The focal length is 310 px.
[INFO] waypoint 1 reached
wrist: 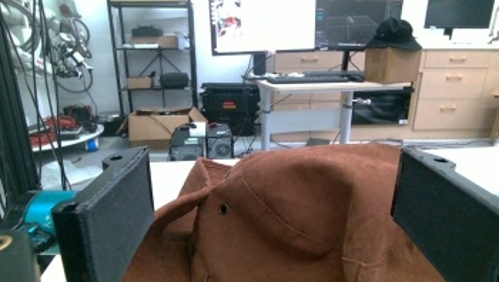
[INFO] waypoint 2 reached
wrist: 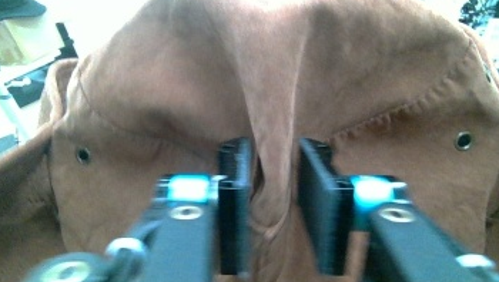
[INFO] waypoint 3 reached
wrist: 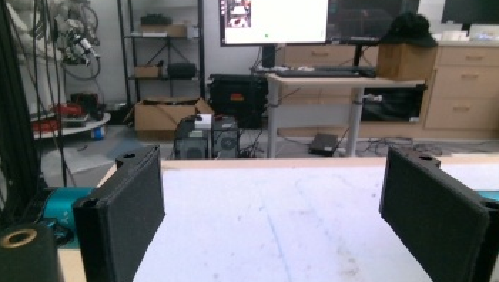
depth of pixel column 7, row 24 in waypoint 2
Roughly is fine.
About 1.2m
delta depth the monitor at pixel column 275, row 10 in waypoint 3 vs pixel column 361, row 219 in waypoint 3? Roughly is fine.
About 1.4m
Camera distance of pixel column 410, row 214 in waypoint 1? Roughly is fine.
About 0.1m
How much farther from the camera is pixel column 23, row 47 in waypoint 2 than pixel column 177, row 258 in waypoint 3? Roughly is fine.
1.0m
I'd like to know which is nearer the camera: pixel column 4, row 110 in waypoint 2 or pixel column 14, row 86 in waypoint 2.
Pixel column 4, row 110 in waypoint 2
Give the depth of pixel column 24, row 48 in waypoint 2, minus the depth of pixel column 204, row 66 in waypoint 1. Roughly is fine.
-2.0m
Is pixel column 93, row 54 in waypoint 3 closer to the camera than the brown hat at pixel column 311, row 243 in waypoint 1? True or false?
False
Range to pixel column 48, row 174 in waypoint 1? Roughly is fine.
About 2.1m
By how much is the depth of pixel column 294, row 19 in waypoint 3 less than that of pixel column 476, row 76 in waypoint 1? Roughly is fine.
1.1m
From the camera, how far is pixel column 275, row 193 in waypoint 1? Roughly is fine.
About 0.2m
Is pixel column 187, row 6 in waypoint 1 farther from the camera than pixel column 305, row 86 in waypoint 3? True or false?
True
